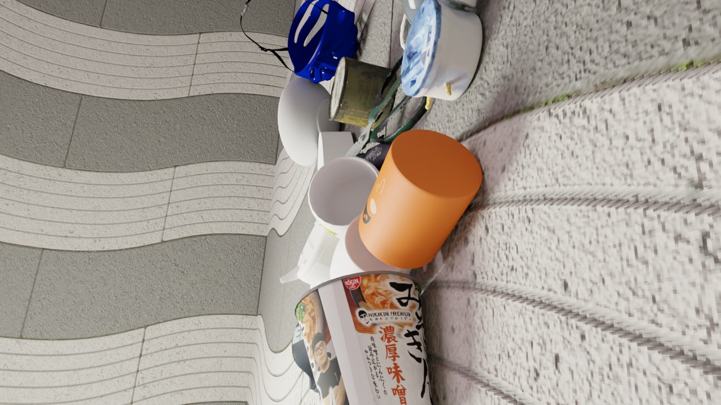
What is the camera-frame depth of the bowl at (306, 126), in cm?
102.7
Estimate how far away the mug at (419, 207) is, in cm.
45.4
